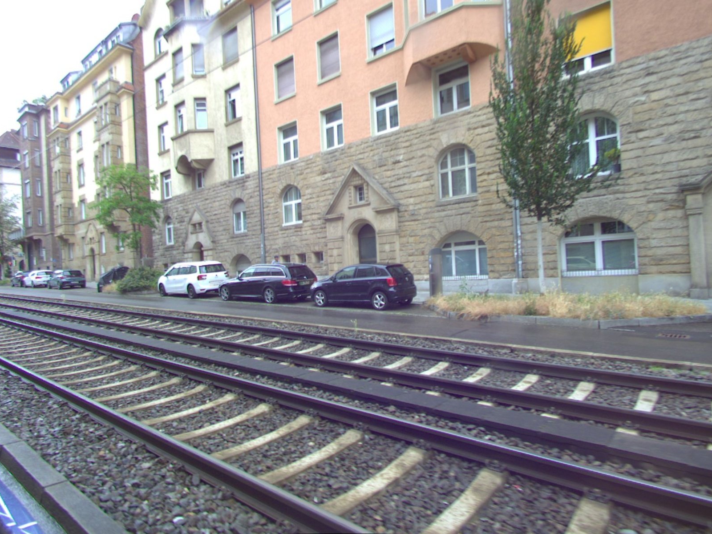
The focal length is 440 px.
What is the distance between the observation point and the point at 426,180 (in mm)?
17675

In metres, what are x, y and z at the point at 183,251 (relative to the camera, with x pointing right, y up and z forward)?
(-11.72, 1.01, 29.76)

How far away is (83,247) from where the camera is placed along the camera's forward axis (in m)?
41.7

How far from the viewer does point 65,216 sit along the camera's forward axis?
42119 mm

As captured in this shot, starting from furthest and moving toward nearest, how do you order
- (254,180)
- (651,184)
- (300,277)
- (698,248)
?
(254,180), (300,277), (651,184), (698,248)

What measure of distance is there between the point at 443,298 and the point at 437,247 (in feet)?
13.7

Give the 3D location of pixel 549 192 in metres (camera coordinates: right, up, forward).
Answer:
(4.97, 1.85, 11.56)

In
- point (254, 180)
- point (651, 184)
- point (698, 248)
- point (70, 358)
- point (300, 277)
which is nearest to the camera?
point (70, 358)

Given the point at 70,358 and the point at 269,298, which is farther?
the point at 269,298

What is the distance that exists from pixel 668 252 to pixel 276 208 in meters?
17.1

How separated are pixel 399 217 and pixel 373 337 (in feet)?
34.8

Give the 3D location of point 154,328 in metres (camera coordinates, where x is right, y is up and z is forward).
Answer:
(-5.51, -1.62, 12.00)

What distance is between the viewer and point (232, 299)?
60.7 ft

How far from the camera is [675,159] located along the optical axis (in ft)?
41.7

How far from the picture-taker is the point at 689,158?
12508mm

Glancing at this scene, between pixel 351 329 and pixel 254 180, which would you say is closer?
pixel 351 329

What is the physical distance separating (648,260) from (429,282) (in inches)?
286

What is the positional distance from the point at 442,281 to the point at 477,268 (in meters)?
2.61

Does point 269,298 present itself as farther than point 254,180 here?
No

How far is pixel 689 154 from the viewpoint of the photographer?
1248 cm

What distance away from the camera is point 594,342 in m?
8.05

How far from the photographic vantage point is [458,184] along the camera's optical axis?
21435mm

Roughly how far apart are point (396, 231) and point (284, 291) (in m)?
5.37
